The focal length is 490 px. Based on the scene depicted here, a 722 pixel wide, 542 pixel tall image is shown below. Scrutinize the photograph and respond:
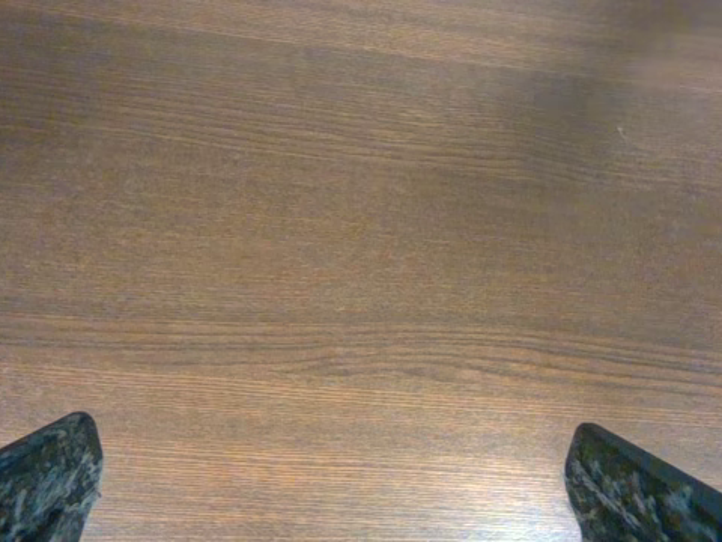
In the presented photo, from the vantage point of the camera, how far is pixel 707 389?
394 mm

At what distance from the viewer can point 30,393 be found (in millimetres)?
324

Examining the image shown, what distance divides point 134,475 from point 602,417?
341 mm

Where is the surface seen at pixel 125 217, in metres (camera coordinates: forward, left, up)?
(0.362, 0.178, 0.040)

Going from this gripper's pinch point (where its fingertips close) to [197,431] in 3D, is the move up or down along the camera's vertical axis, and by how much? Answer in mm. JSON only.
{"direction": "down", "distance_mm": 77}

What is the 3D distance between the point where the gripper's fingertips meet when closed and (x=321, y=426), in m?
0.26

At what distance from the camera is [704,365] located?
1.307 ft

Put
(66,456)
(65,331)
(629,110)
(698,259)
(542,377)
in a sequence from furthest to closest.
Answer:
(629,110)
(698,259)
(542,377)
(65,331)
(66,456)

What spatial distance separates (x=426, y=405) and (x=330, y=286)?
0.370ft

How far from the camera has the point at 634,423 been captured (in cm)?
37.8

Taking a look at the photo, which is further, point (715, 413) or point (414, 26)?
point (414, 26)

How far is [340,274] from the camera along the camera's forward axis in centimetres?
37.5

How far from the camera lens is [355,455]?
34.5 centimetres

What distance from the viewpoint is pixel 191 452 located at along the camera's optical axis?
330mm

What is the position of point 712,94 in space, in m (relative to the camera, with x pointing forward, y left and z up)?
(0.466, -0.329, 0.166)

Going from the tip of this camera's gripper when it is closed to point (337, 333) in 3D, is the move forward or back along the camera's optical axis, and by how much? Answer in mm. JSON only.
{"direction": "forward", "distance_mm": 268}

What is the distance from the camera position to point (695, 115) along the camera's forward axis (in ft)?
1.50

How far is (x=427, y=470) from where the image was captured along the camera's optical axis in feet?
1.15

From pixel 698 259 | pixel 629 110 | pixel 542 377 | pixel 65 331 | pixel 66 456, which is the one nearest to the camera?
pixel 66 456

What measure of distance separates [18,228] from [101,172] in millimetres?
71

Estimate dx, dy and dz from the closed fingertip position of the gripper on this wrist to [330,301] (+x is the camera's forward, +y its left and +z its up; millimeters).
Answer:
(273, 19, 11)

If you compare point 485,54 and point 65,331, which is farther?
point 485,54

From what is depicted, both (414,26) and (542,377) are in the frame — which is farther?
(414,26)

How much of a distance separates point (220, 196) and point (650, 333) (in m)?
0.36

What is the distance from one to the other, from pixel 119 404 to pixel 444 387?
0.759 ft

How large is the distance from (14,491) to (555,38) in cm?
51.4

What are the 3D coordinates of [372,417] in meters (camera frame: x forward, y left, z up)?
(0.353, -0.008, -0.106)
